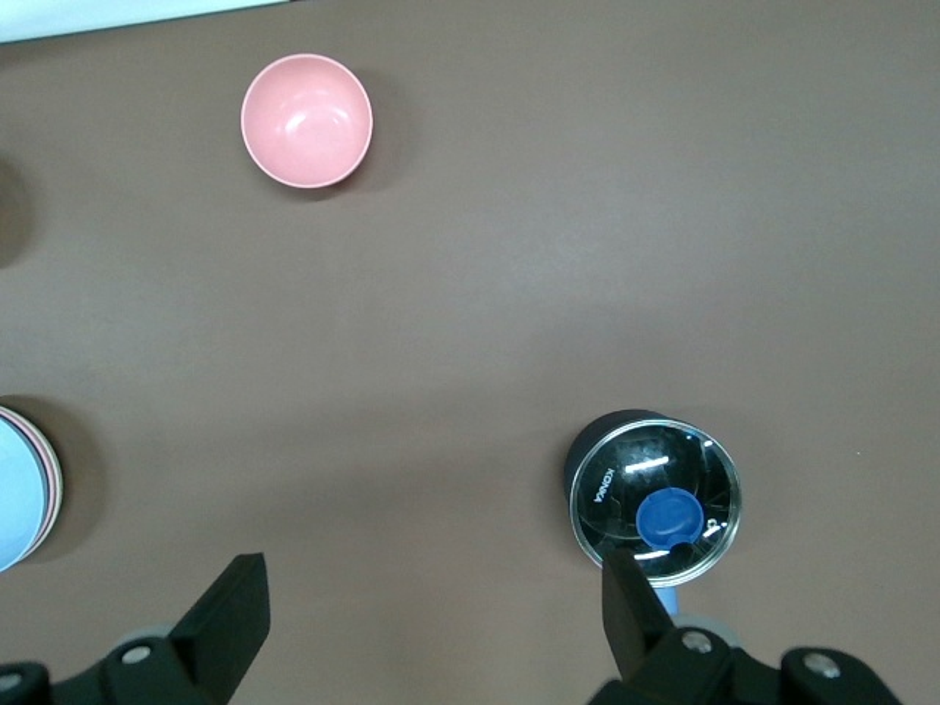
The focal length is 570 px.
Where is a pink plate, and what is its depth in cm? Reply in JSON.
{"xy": [304, 109], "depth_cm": 62.3}
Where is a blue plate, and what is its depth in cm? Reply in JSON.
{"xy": [24, 492], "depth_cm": 63.4}
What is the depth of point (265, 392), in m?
0.657
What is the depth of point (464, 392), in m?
0.651
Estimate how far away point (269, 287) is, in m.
0.649
